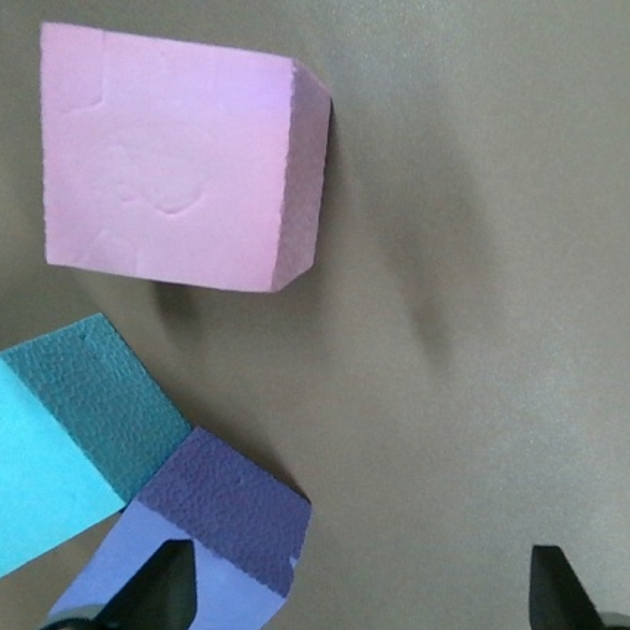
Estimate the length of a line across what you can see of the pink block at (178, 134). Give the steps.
Physical size ~ 6.1 cm
Edge pixels: (159, 281), (191, 42)
Size in pixels = sqrt((191 - 159)**2 + (281 - 42)**2) = 241 px
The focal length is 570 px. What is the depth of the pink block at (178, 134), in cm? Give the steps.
Depth = focal length * physical size / size in pixels = 570 * 6.1 / 241 = 14.4 cm
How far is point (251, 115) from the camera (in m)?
0.143
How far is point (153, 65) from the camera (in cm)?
14.0
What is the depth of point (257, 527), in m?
0.206
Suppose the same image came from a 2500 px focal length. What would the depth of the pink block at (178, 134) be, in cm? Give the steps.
Depth = focal length * physical size / size in pixels = 2500 * 6.1 / 241 = 63.3 cm
